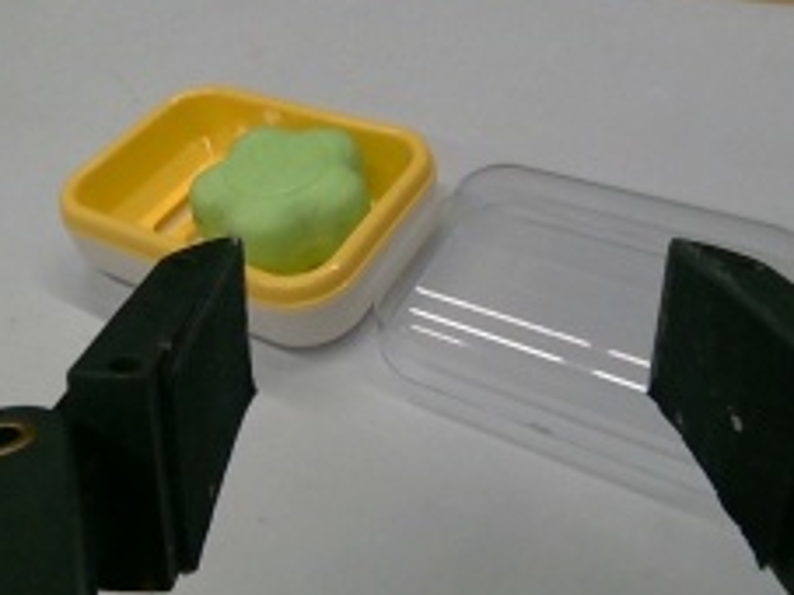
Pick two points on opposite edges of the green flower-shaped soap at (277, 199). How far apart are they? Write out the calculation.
Physical size: about 6.2 cm
Endpoints: (190, 199), (369, 199)
Size in the image = 369 - 190 = 179 px
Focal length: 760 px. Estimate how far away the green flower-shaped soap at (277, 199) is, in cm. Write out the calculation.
Distance = focal length * physical size / size in the image = 760 * 6.2 / 179 = 26.3 cm
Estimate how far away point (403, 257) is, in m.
0.270
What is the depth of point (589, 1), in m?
0.416
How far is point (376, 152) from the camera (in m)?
0.295
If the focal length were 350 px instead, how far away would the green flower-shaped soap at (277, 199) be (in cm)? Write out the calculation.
Distance = focal length * physical size / size in the image = 350 * 6.2 / 179 = 12.1 cm
